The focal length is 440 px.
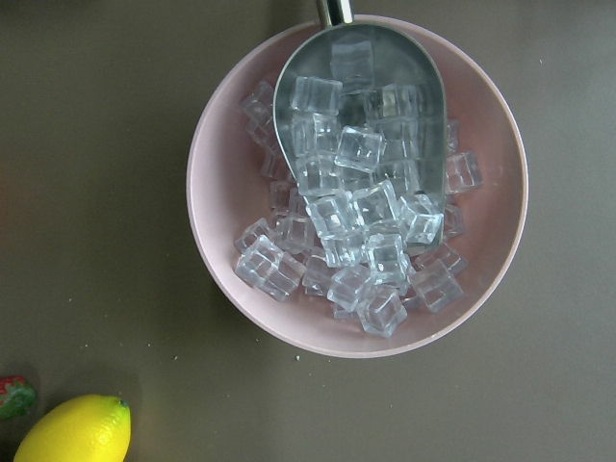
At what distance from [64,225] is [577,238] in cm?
41.4

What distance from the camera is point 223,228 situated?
294 millimetres

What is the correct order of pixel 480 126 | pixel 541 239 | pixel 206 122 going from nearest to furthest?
pixel 206 122 → pixel 480 126 → pixel 541 239

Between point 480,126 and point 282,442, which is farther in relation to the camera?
point 282,442

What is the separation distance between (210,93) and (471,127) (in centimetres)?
20.2

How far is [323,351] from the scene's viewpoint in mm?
263

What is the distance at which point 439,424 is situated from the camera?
1.177ft

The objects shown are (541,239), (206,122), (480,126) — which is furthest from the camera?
(541,239)

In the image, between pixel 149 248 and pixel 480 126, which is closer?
pixel 480 126

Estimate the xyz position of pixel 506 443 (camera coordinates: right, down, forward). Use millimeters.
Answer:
(159, 172, 358)

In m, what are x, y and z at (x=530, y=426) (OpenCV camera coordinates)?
(0.179, 0.159, 0.358)

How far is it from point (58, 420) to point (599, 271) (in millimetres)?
425

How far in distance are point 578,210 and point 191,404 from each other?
1.147 feet

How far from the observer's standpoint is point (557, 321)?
357mm

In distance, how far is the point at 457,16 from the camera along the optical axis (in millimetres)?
355

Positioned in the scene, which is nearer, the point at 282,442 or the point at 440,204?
the point at 440,204

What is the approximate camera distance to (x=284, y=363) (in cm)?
36.0

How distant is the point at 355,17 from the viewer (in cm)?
25.3

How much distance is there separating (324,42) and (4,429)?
388mm

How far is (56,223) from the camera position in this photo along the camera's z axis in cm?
36.1

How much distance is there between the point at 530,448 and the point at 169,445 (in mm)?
292

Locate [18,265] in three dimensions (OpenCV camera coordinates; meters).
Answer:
(-0.237, 0.029, 0.362)

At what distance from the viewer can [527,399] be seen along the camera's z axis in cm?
35.8
